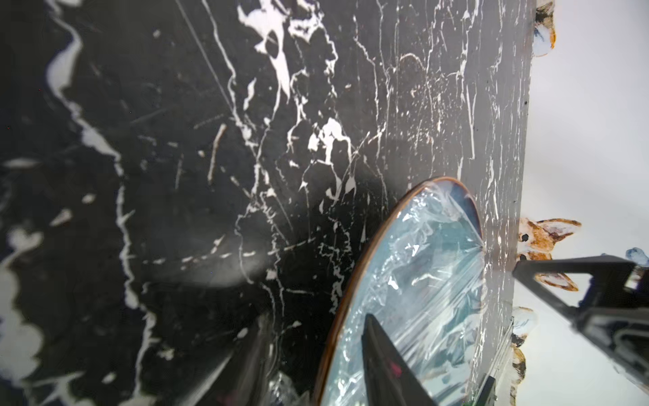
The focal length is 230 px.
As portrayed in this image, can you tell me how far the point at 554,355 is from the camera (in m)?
0.516

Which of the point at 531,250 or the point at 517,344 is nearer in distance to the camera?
the point at 531,250

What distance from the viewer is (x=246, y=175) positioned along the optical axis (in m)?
0.090

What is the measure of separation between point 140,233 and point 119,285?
0.015 m

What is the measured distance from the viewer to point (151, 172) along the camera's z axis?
70 millimetres

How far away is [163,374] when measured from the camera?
0.077m

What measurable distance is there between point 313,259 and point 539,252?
64.4cm

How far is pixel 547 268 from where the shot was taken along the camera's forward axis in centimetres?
18.6

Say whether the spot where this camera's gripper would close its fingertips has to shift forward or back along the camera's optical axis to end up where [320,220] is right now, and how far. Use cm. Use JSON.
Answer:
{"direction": "forward", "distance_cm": 2.2}

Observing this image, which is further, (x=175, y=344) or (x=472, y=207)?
(x=472, y=207)

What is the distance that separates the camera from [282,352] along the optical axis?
109 mm

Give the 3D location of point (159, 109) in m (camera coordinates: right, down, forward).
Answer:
(-0.049, -0.026, 0.070)

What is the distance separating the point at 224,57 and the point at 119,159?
0.047m

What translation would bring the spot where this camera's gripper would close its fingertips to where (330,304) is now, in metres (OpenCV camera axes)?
(0.007, 0.005, 0.033)

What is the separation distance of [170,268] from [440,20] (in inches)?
9.49

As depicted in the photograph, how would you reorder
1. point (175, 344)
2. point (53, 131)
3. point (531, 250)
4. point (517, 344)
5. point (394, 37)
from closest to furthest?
1. point (53, 131)
2. point (175, 344)
3. point (394, 37)
4. point (531, 250)
5. point (517, 344)

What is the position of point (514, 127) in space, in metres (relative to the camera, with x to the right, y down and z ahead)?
(0.341, -0.116, 0.392)

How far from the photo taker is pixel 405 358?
6.06 inches

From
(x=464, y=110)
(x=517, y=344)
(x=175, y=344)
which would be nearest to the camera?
(x=175, y=344)

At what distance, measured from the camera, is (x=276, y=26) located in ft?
0.304

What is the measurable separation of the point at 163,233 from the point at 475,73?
1.027 ft

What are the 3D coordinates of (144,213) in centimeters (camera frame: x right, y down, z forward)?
(-5.3, 0.4, 7.0)

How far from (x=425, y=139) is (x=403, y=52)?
0.063 meters

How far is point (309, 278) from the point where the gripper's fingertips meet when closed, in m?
0.025

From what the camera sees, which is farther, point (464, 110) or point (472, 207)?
point (464, 110)

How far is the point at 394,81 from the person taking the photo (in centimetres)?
15.0

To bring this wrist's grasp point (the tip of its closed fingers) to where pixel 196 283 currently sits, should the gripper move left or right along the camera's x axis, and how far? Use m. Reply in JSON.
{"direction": "left", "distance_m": 0.043}
